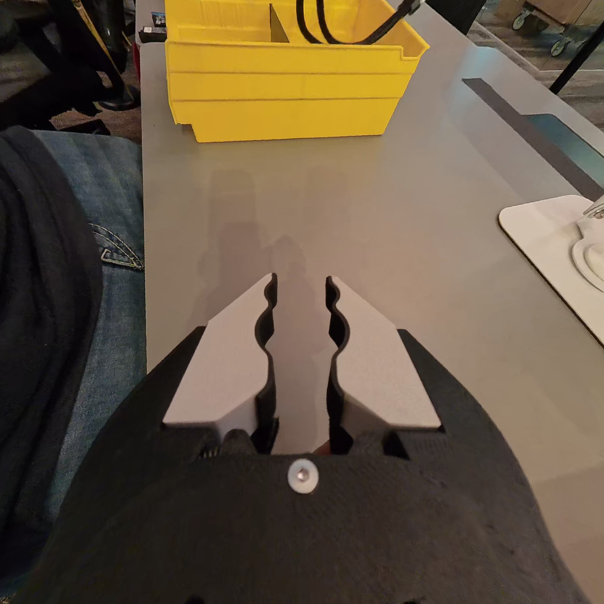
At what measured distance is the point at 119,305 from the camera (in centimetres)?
24.2

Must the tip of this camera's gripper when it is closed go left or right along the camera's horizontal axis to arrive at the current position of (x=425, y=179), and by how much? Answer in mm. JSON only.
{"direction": "right", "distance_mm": 167}

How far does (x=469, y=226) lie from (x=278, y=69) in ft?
0.923

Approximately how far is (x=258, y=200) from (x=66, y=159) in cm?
21.3

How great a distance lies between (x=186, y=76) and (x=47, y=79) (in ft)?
2.631

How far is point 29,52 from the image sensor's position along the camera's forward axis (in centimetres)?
63.9

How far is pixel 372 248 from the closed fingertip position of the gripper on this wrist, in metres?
0.155

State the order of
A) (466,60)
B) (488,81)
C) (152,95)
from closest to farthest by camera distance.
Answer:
1. (152,95)
2. (488,81)
3. (466,60)

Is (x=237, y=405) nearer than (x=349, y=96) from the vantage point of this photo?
Yes

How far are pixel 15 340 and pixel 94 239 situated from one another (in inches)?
4.85

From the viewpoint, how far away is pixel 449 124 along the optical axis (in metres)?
0.414

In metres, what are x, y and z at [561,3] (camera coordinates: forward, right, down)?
(2.332, 2.390, -2.743)

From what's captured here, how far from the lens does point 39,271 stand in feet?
0.644

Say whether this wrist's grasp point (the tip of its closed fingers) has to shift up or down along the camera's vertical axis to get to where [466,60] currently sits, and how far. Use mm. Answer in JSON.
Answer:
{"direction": "up", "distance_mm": 500}

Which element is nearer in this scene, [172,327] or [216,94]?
[172,327]

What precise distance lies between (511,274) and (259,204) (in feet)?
0.965

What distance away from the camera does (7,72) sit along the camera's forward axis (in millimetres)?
613

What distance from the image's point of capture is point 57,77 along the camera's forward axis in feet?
2.305

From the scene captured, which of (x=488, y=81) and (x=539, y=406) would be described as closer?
(x=539, y=406)

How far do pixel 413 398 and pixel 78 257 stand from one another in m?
0.289

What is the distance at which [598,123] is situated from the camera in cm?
196.6

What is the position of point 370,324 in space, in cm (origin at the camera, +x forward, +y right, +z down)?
(9.5, 2.6, 0.9)

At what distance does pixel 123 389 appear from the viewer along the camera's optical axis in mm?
222

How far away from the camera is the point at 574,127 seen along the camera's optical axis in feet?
1.487

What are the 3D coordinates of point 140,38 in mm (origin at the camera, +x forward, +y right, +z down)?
(458, -292, -476)

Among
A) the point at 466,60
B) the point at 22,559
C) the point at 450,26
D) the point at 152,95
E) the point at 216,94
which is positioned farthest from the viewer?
the point at 450,26

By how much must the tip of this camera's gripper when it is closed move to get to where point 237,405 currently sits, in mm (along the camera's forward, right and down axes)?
(-86, -17, 42)
